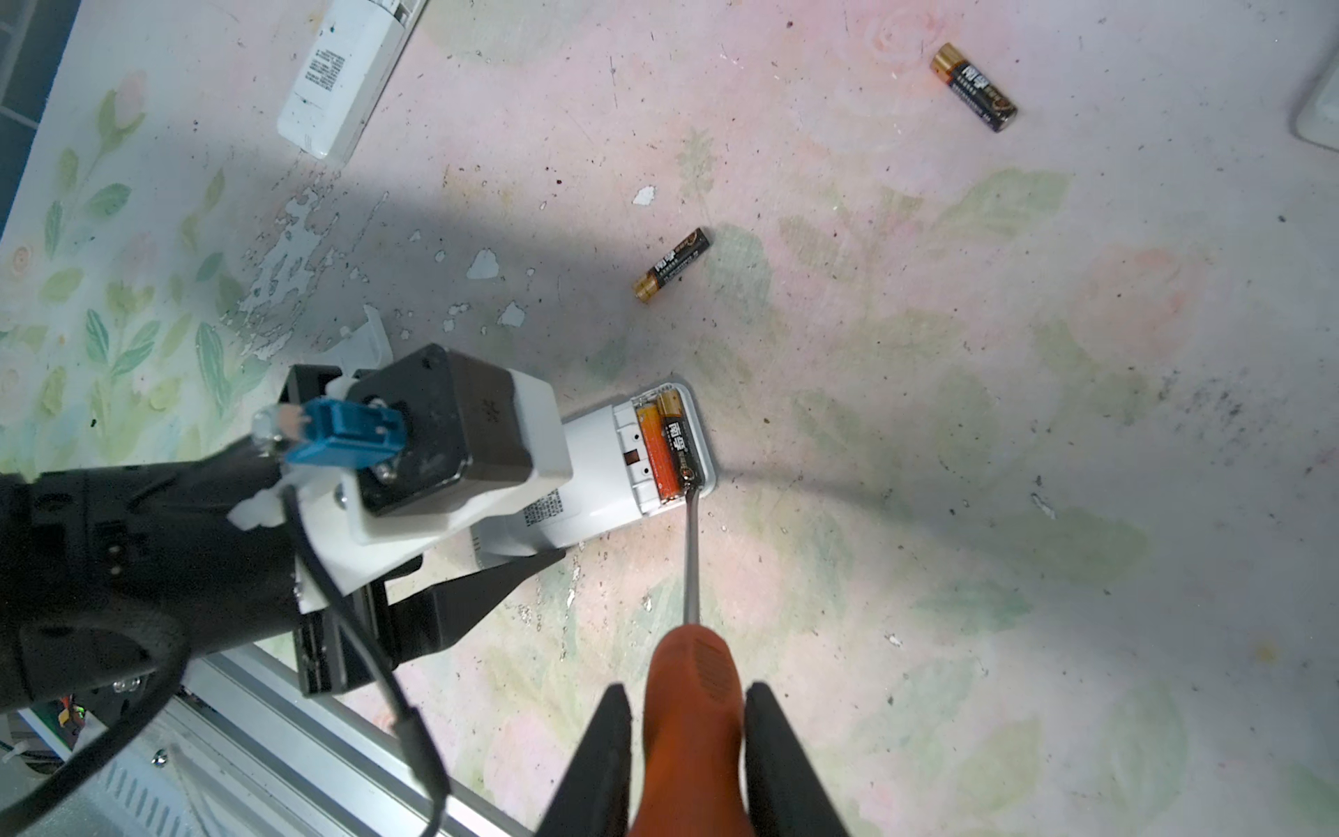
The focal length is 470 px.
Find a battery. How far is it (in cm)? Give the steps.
Location: (959, 74)
Opposite edges: (936, 52), (1008, 122)
Size in pixels = sqrt((1008 - 936)**2 + (122 - 52)**2) = 100 px
Real size ~ 4.4 cm
Distance = focal length * real size / size in pixels = 470 * 4.4 / 100 = 20.7 cm
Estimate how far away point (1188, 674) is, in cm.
17.6
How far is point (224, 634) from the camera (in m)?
0.136
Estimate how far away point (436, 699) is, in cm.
25.4
